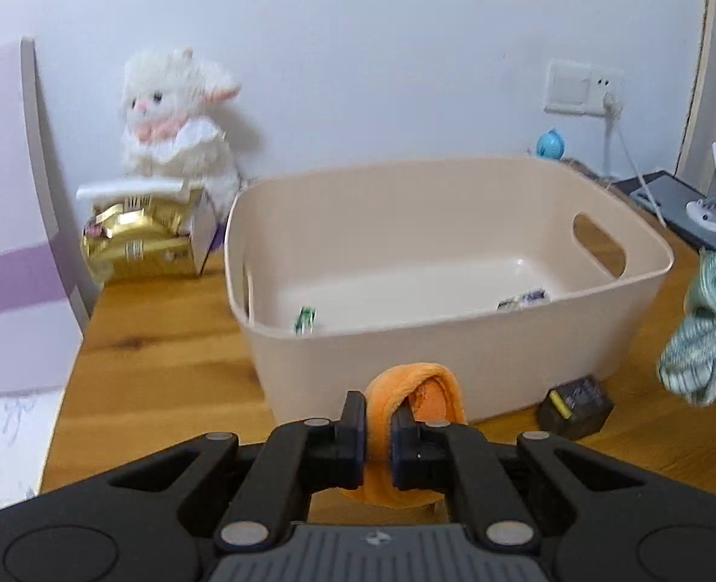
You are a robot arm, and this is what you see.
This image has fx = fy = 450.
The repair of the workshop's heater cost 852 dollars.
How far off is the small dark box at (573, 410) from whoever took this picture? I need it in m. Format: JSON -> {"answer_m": 0.267}
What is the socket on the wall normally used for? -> Supplying electricity to devices
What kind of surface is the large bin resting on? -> The bin is resting on a wooden tabletop.
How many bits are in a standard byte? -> Eight bits
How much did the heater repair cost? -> 852 dollars
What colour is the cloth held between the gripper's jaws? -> Orange
